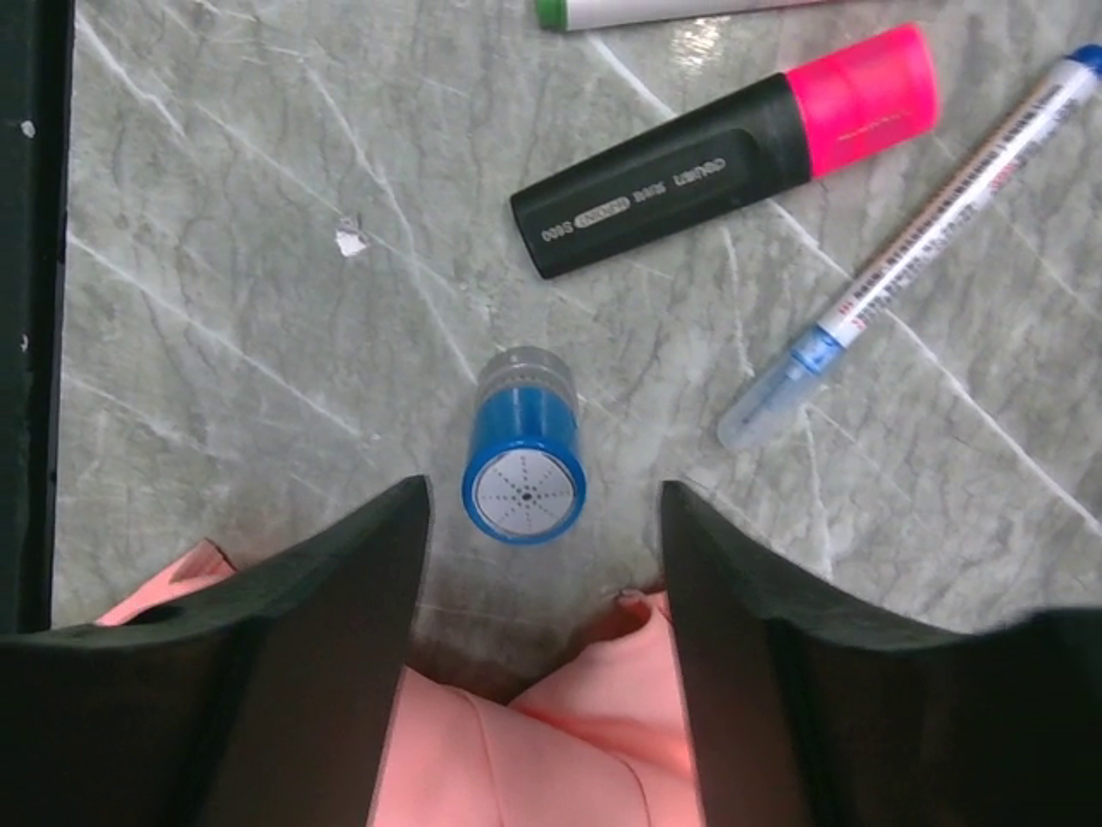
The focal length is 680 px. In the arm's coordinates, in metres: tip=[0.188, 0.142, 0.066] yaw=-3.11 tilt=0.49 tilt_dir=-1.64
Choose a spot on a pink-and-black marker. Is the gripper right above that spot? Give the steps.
Pink-and-black marker: pixel (804, 121)
Going straight down, the gripper lands at: (540, 493)
Gap right in the picture ~ 0.064 m
Gap up in the picture ~ 0.076 m
Picture right, in the arm's axes = (cos(yaw), sin(yaw)) = (cos(-3.11), sin(-3.11)) = (-1.000, -0.032)
Picture up, in the arm's axes = (-sin(yaw), cos(yaw)) = (0.032, -1.000)
Move = gap right * picture right + gap up * picture up = 0.064 * (-1.000, -0.032) + 0.076 * (0.032, -1.000) = (-0.062, -0.078) m
Target = tip + move = (0.188, 0.142) + (-0.062, -0.078) = (0.126, 0.064) m
Distance to move = sqrt((-0.062)**2 + (-0.078)**2) = 0.100 m
Lined up (within 0.02 m)? 0.100 >= 0.02, so no
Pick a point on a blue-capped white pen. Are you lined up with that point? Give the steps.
Blue-capped white pen: pixel (782, 388)
Going straight down, the gripper lands at: (540, 493)
Gap right in the picture ~ 0.071 m
Gap up in the picture ~ 0.005 m
Picture right, in the arm's axes = (cos(yaw), sin(yaw)) = (cos(-3.11), sin(-3.11)) = (-1.000, -0.032)
Picture up, in the arm's axes = (-sin(yaw), cos(yaw)) = (0.032, -1.000)
Move = gap right * picture right + gap up * picture up = 0.071 * (-1.000, -0.032) + 0.005 * (0.032, -1.000) = (-0.071, -0.007) m
Target = tip + move = (0.188, 0.142) + (-0.071, -0.007) = (0.117, 0.135) m
Distance to move = sqrt((-0.071)**2 + (-0.007)**2) = 0.071 m
Lined up (within 0.02 m)? 0.071 >= 0.02, so no
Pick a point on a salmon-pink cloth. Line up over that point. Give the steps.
Salmon-pink cloth: pixel (588, 750)
Going straight down, the gripper lands at: (540, 493)
Gap right in the picture ~ 0.013 m
Gap up in the picture ~ -0.111 m
Picture right, in the arm's axes = (cos(yaw), sin(yaw)) = (cos(-3.11), sin(-3.11)) = (-1.000, -0.032)
Picture up, in the arm's axes = (-sin(yaw), cos(yaw)) = (0.032, -1.000)
Move = gap right * picture right + gap up * picture up = 0.013 * (-1.000, -0.032) + (-0.111) * (0.032, -1.000) = (-0.017, 0.111) m
Target = tip + move = (0.188, 0.142) + (-0.017, 0.111) = (0.171, 0.253) m
Distance to move = sqrt((-0.017)**2 + 0.111**2) = 0.112 m
Already lined up (within 0.02 m)? 0.112 >= 0.02, so no
